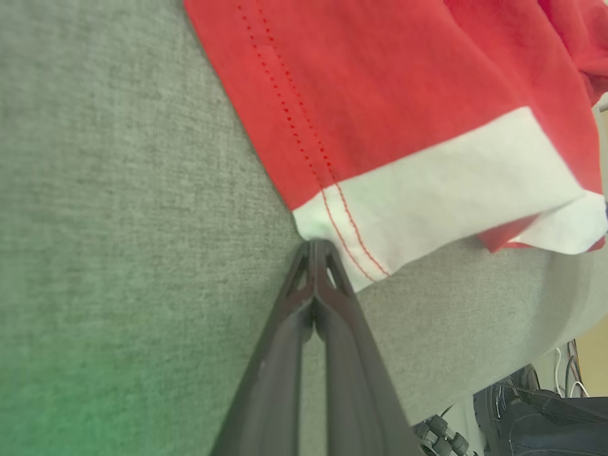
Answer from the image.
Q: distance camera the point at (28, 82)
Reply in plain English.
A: Its depth is about 6 cm.
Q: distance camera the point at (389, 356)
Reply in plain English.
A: Its depth is about 12 cm.
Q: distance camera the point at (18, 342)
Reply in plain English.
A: Its depth is about 6 cm.
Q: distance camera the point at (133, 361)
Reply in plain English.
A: Its depth is about 7 cm.
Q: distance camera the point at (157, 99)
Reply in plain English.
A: Its depth is about 8 cm.
